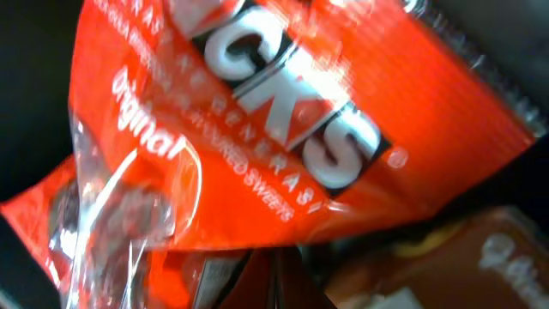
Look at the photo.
The horizontal and vertical correction to target the snack bag at (304, 128) is zero inches right and two inches up.
